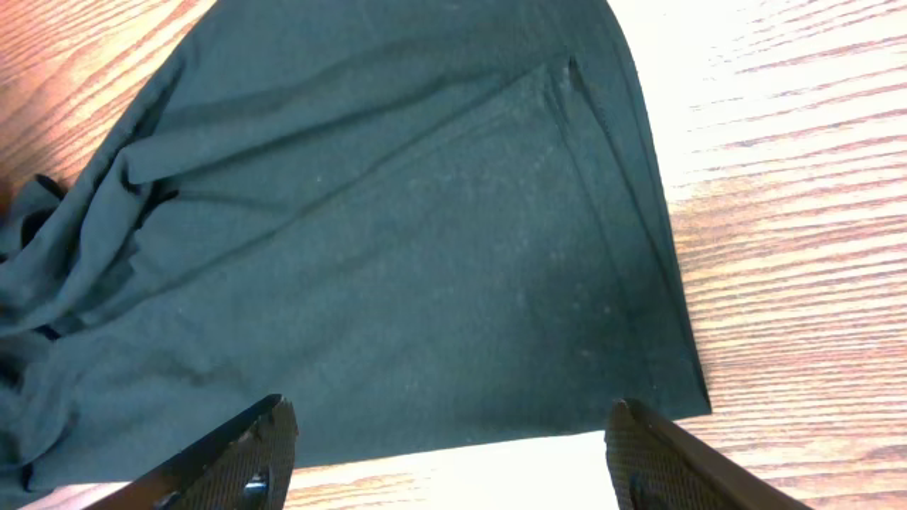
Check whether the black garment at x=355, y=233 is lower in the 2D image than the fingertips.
No
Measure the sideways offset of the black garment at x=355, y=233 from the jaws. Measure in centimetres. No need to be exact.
Left: 5 cm
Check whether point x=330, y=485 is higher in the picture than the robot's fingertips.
No
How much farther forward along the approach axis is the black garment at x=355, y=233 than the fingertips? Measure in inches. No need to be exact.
Approximately 6 in
